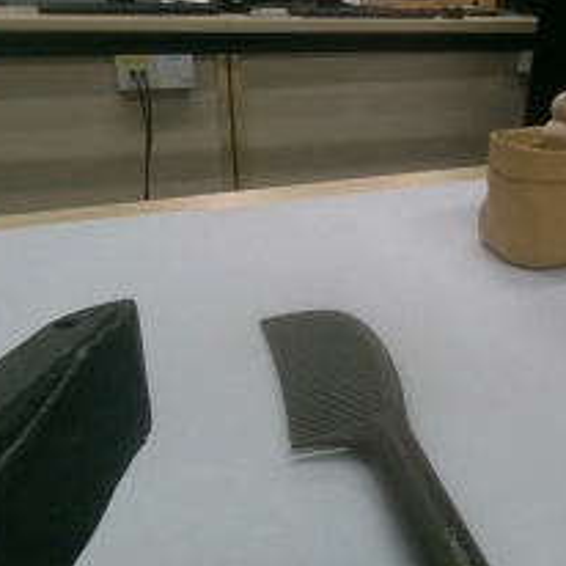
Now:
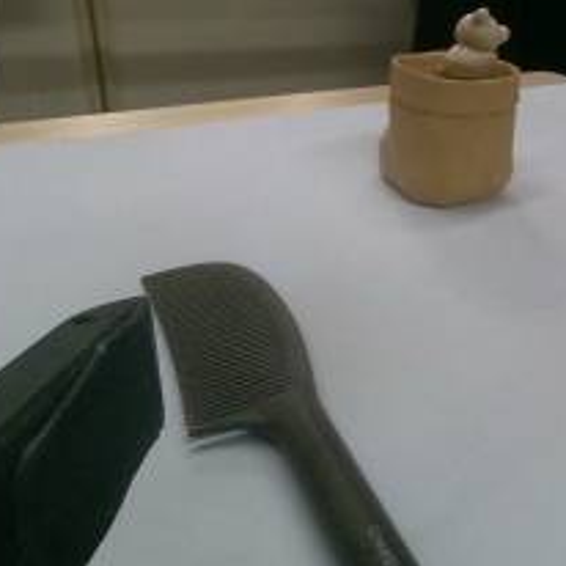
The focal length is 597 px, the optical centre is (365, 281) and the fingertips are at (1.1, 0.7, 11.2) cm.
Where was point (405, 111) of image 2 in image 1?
[502, 180]
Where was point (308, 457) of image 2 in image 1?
[395, 470]
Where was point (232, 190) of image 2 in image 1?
[342, 251]
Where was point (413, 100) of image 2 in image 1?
[509, 169]
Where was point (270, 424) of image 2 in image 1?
[363, 442]
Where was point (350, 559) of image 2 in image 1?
[427, 557]
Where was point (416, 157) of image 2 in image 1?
[512, 222]
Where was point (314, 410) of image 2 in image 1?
[403, 433]
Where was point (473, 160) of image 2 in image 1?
out of view
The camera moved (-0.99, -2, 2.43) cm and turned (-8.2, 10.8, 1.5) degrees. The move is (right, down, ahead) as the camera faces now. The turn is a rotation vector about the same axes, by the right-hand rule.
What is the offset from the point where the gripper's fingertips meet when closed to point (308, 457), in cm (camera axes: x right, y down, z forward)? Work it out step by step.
Match in image 1: (395, 470)
Lens distortion: small
Without the rotation = (395, 470) rotated by (8.2, -10.8, -1.5) degrees = (286, 381)
Shift in y = 381 − 457 = -76 px
Pixels from centre = 381 − 281 = 100 px
Depth = (focal length × move down − pixels from centre × move ahead) / shift = (597 × (-2) − 100 × 2.43) / (-76) = (-1194 − 243) / (-76) = -1437 / (-76) = 18.9 cm
Right of the camera = (x − centre x) × depth / focal length = (308 − 365) × 18.9 / 597 = -1.8 cm
Down from the camera = (y − centre y) × depth / focal length = (457 − 281) × 18.9 / 597 = 5.6 cm
Offset = (right, down, depth) − fingertips = (-1.8, 5.6, 18.9) − (1.1, 0.7, 11.2) = (-2.9, 4.9, 7.7) cm
Would the fingertips close on that exact spot? no
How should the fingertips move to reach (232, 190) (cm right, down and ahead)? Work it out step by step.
Match in image 1: (342, 251)
Lens distortion: small
Without the rotation = (342, 251) rotated by (8.2, -10.8, -1.5) degrees = (223, 164)
Shift in y = 164 − 190 = -26 px
Pixels from centre = 164 − 281 = -117 px
Depth = (focal length × move down − pixels from centre × move ahead) / shift = (597 × (-2) − (-117) × 2.43) / (-26) = (-1194 − (-284.31)) / (-26) = -909.69 / (-26) = 35.0 cm
Right of the camera = (x − centre x) × depth / focal length = (232 − 365) × 35.0 / 597 = -7.8 cm
Down from the camera = (y − centre y) × depth / focal length = (190 − 281) × 35.0 / 597 = -5.3 cm
Offset = (right, down, depth) − fingertips = (-7.8, -5.3, 35.0) − (1.1, 0.7, 11.2) = (-8.9, -6.0, 23.8) cm
Would the fingertips close on that exact spot? no
